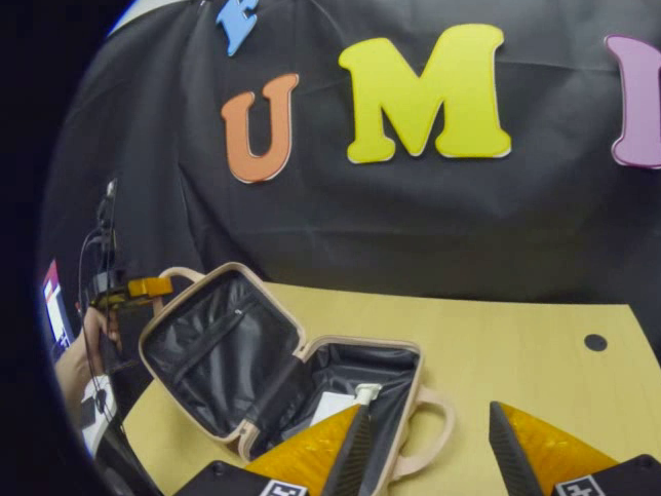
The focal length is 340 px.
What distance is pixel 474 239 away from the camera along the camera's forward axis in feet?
2.42

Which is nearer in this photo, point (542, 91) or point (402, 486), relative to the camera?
point (402, 486)

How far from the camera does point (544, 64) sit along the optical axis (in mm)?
504

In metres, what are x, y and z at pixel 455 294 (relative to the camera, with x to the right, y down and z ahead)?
(0.320, 0.132, 0.819)

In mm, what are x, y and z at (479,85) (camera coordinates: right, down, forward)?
(284, -408, 597)

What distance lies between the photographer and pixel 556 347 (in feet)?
1.69

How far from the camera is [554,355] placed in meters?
0.50

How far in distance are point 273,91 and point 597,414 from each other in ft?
3.62

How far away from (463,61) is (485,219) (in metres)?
0.42

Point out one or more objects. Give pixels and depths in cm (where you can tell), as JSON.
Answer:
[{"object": "pale wooden table", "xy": [509, 342], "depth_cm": 57.5}, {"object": "white skin care bottle", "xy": [364, 393]}]

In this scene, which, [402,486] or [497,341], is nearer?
[402,486]

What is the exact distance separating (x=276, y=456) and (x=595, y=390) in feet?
1.86

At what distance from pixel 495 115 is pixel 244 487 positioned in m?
0.76

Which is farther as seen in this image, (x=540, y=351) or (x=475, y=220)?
(x=475, y=220)

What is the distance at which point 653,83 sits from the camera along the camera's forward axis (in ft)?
1.25

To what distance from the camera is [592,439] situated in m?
0.30

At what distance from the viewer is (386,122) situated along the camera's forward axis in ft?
2.42

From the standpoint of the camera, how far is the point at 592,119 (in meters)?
0.50
